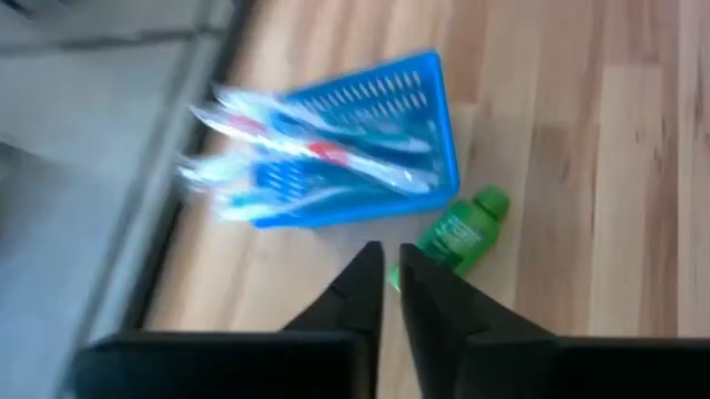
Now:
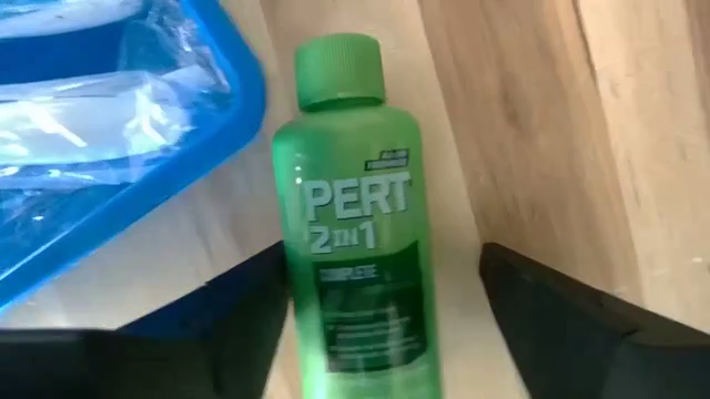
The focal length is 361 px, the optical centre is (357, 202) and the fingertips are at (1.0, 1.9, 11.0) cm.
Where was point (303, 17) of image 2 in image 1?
[487, 173]
